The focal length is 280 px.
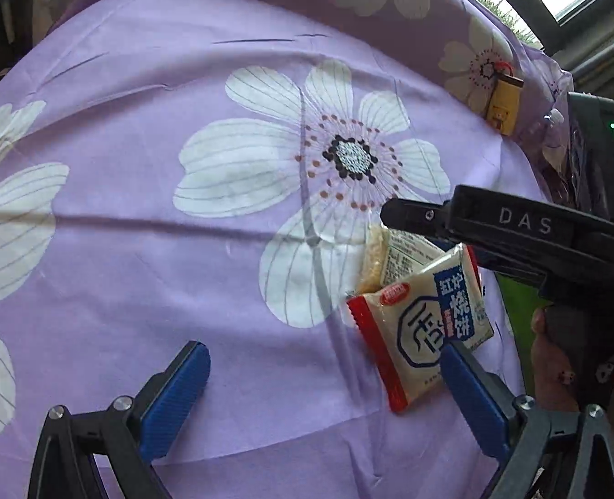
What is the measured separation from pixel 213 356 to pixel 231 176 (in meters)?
0.099

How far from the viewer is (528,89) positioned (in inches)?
16.46

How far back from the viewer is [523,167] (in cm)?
43.2

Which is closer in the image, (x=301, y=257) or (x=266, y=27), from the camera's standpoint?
(x=301, y=257)

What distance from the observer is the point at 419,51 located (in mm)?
388

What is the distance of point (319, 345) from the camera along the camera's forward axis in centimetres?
13.5

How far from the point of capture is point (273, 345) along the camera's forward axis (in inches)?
5.00

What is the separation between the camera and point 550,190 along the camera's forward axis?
560 mm

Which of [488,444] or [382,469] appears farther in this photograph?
[382,469]

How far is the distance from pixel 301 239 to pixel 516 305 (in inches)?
8.61

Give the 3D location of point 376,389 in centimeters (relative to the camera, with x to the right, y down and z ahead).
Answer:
(3.7, 7.7, 13.6)

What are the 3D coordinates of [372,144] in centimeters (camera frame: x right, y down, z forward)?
(5.5, -9.2, 22.7)

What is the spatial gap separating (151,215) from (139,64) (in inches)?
5.13

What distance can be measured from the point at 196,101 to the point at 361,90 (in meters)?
0.176

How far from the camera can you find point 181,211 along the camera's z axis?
135mm

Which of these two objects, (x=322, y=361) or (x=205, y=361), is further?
(x=322, y=361)

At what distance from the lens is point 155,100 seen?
0.150m
